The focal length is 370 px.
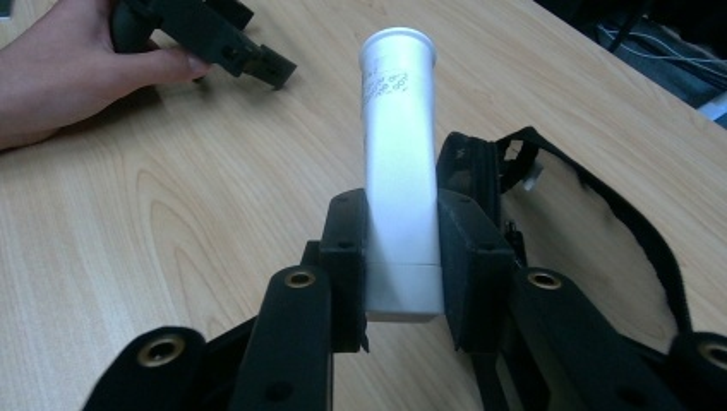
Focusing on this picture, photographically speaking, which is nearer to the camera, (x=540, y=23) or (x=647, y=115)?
(x=647, y=115)

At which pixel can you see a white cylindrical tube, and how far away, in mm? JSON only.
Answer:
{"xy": [395, 163], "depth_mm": 101}

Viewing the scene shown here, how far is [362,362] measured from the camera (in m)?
0.200

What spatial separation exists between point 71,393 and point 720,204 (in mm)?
458

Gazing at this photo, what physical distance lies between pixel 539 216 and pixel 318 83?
0.208m

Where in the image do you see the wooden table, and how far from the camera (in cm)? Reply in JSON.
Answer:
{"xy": [129, 240], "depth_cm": 22.1}

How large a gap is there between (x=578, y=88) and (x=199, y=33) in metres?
0.343

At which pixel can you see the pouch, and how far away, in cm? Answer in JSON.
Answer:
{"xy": [487, 166], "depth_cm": 19.4}

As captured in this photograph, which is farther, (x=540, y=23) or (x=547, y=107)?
(x=540, y=23)

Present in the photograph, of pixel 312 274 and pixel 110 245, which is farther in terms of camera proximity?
pixel 110 245

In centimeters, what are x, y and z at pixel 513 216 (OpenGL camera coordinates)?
(10.8, -0.8, -26.6)

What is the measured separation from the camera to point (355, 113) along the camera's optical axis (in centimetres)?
30.6

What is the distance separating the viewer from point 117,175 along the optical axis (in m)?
0.245

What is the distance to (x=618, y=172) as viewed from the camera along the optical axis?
0.308m

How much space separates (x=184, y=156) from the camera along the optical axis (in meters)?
0.261

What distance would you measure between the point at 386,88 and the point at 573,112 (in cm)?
29.2

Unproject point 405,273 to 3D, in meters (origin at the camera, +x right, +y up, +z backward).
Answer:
(0.010, -0.017, -0.092)

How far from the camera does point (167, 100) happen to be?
288 mm

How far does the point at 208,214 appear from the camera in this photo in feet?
0.780

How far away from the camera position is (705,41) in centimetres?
161.5
